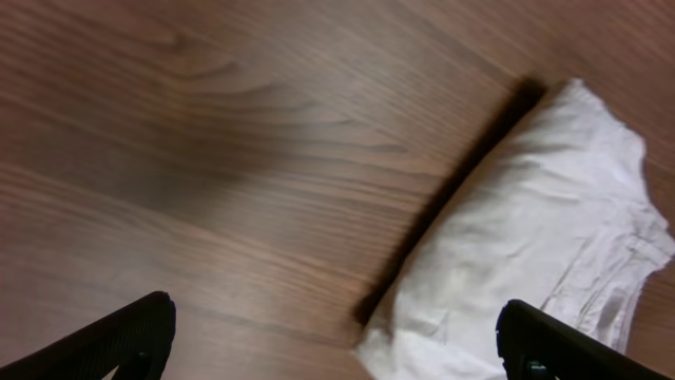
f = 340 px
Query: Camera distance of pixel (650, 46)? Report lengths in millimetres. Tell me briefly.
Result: The estimated depth of pixel (650, 46) from the camera is 310 millimetres.
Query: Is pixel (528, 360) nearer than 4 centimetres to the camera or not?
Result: Nope
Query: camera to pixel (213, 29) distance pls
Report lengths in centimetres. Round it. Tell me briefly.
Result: From the viewpoint of this photo, pixel (213, 29) is 22 centimetres away.
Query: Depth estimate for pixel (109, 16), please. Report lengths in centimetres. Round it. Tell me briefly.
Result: In camera coordinates, pixel (109, 16) has a depth of 21 centimetres.
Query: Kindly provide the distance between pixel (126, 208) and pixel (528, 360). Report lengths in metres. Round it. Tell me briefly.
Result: The segment joining pixel (126, 208) and pixel (528, 360) has a length of 0.26 metres.
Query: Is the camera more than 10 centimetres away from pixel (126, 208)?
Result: Yep
